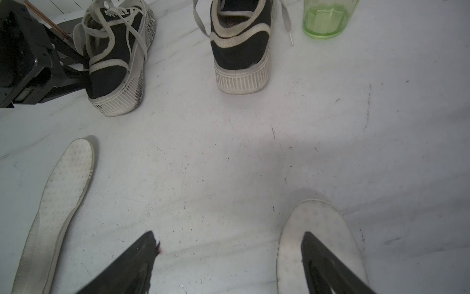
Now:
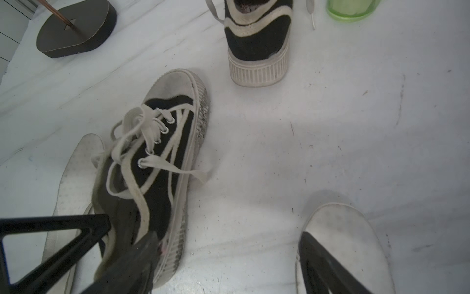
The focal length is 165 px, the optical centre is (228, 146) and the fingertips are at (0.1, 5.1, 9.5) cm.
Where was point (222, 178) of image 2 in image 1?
[208, 180]
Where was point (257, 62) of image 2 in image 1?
[240, 71]
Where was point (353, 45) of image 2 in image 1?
[326, 59]
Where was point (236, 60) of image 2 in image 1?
[220, 69]
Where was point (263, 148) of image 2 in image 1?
[247, 151]
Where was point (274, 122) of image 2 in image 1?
[257, 126]
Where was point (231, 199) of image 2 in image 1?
[216, 200]
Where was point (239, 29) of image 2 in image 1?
[222, 41]
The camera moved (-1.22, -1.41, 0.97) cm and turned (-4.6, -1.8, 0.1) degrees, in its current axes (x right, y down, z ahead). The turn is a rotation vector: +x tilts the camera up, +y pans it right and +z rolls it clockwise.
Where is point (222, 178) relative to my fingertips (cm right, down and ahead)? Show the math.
Match in image 1: (208, 180)
Lens distortion: small
Without the rotation = (208, 180) rotated by (4.6, 1.8, -0.1) degrees = (214, 166)
Disparity in y = 166 - 178 = -12 px
Pixels from centre = 166 - 146 = 20 px
Depth = (focal length * move down - pixels from centre * move ahead) / disparity = (165 * (-1.41) - 20 * 0.97) / (-12) = (-232.65 - 19.4) / (-12) = -252.05 / (-12) = 21.0 cm
Right of the camera ~ -0.7 cm
Down from the camera ~ 3.8 cm
Offset = (right, down, depth) - fingertips = (-0.7, 3.8, 21.0) - (0.1, 5.1, 9.5) = (-0.8, -1.3, 11.5) cm
If I closed now, would that point be between the fingertips? no
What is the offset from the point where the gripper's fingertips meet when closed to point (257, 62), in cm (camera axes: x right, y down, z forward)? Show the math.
Match in image 1: (240, 71)
Lens distortion: small, but non-square pixels can throw off triangulation
Depth ~ 18.1 cm
Right of the camera ~ 3.2 cm
Down from the camera ~ -8.6 cm
Offset = (right, down, depth) - fingertips = (3.2, -8.6, 18.1) - (0.1, 5.1, 9.5) = (3.1, -13.7, 8.6) cm
If I closed now, would that point be between the fingertips? no
